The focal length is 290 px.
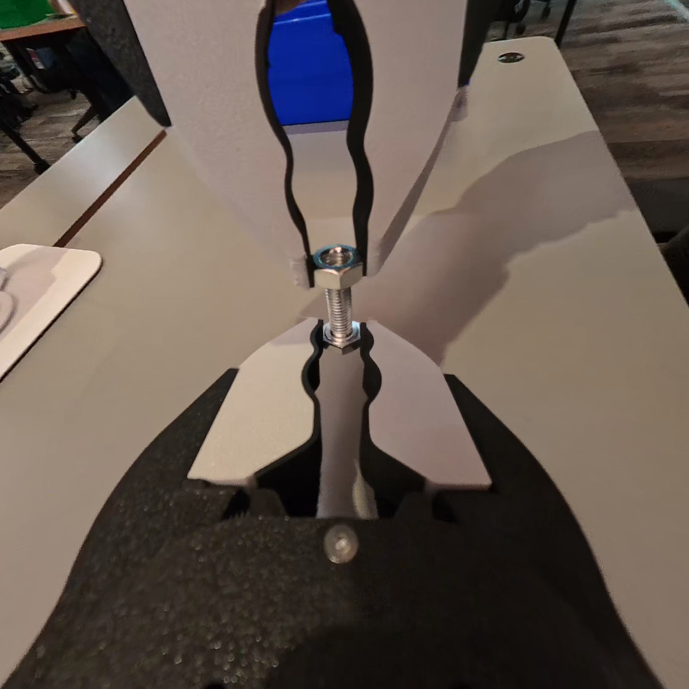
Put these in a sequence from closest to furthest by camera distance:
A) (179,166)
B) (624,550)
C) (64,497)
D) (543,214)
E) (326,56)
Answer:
(624,550) < (64,497) < (543,214) < (326,56) < (179,166)

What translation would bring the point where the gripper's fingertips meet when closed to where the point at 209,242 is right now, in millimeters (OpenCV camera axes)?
(-142, -98, 161)

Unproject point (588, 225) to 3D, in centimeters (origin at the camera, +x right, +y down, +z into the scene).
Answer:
(20.4, -10.0, 24.2)

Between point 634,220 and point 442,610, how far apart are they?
33.0 centimetres

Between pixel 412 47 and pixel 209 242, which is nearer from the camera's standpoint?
pixel 412 47

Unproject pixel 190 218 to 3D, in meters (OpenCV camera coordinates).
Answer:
(-0.176, -0.144, 0.332)

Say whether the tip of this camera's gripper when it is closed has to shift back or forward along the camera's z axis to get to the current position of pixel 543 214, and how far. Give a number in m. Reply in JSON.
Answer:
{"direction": "forward", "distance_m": 0.112}

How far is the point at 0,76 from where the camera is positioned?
2.999 metres

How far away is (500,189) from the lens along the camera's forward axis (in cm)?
28.2

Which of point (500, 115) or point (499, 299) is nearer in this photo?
point (499, 299)

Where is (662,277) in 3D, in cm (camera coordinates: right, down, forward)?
(22.8, -4.8, 20.7)

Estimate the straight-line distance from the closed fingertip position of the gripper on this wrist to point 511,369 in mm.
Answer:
122

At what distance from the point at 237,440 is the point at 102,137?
692 millimetres

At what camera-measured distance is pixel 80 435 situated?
0.209 meters

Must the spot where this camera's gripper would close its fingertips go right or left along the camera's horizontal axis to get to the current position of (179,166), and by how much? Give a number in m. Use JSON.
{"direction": "left", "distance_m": 0.227}

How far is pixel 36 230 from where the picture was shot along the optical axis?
1.202 feet

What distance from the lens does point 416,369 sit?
9.6cm

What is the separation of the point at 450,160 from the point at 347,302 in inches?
11.86

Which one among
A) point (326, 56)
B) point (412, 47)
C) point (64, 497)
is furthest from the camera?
point (326, 56)

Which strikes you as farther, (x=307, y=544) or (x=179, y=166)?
(x=179, y=166)

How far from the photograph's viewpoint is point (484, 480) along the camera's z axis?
64mm

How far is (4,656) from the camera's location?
0.149m

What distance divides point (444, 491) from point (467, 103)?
1.598 feet

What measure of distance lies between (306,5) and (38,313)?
0.564 metres

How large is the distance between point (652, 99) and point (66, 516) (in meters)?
2.801

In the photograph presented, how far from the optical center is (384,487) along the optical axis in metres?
0.073

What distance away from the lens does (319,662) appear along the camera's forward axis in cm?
3.8
